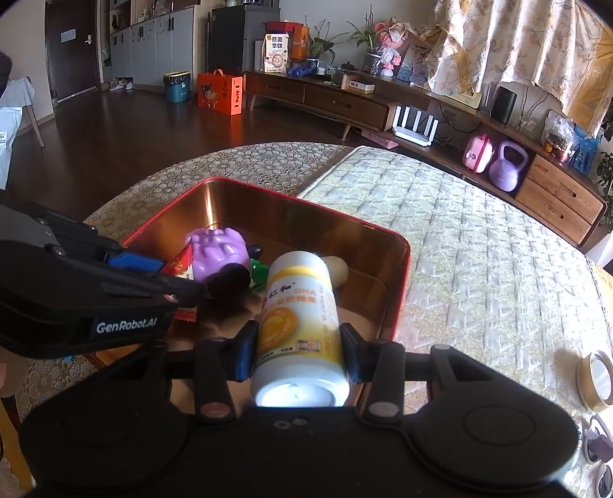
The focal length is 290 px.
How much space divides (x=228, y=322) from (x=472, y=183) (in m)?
1.665

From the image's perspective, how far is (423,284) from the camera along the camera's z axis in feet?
0.839

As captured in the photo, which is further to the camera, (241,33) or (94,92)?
(94,92)

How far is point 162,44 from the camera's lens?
206.4 cm

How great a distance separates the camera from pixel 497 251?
1.010 feet

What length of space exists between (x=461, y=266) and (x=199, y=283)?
265mm

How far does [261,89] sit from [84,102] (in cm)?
307.7

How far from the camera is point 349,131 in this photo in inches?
70.10

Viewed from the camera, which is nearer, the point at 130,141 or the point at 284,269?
the point at 284,269

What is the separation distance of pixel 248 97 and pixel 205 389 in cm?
230.7

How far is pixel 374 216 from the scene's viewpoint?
326 mm

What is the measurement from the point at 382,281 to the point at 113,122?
269.4cm

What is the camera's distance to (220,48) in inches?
69.31

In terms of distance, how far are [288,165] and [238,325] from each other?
274 mm

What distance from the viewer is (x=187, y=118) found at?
1868 millimetres

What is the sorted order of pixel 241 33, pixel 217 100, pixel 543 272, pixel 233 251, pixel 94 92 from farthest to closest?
pixel 94 92, pixel 217 100, pixel 241 33, pixel 543 272, pixel 233 251

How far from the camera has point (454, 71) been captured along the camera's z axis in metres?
1.167

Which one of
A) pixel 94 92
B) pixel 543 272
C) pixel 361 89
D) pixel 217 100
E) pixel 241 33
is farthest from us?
pixel 94 92

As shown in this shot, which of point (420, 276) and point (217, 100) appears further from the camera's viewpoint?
point (217, 100)

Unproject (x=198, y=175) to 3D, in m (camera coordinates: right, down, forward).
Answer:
(-0.140, -0.118, 0.363)

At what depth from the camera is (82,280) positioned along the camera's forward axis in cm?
7.6

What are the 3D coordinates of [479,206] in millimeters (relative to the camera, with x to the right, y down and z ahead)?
(280, -87, 380)

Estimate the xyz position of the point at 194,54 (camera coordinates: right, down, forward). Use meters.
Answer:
(-0.955, -1.865, 1.936)
